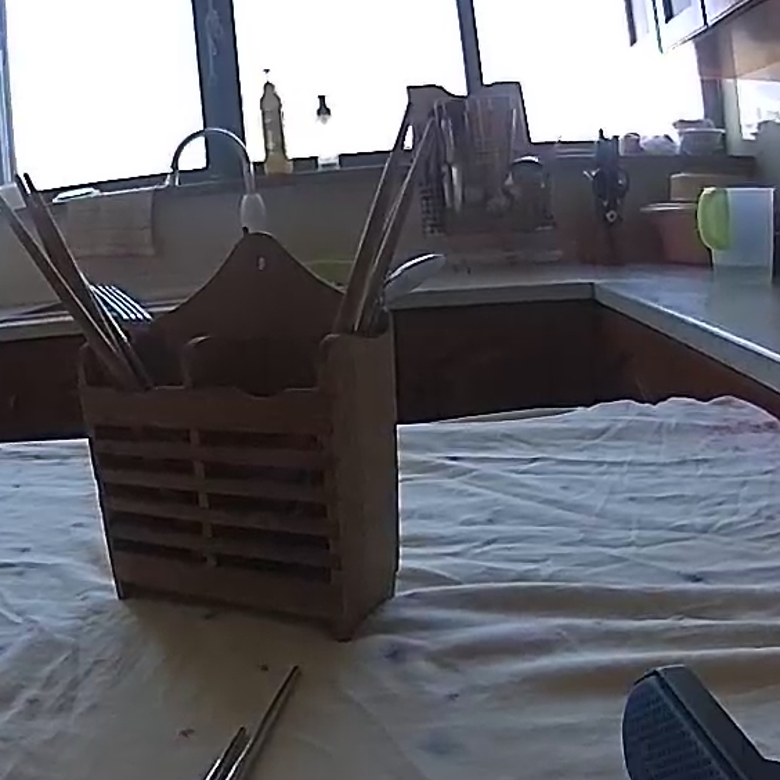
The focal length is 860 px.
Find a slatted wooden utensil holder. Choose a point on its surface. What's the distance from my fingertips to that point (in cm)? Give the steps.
Where the fingertips would meet: pixel (271, 657), depth ≈ 12.9 cm
Slatted wooden utensil holder: pixel (249, 479), depth ≈ 38.7 cm
Ahead = object depth - fingertip depth = 38.7 - 12.9 = 25.8 cm
Right of the fingertips ≈ -0.8 cm
Down from the fingertips ≈ -1.1 cm
Total distance = √(ahead² + right² + down²) = √(25.8² + (-0.8)² + (-1.1)²) = 25.8 cm
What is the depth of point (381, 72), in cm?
203.8
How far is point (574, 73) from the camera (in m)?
1.940
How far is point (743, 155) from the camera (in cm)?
178.5
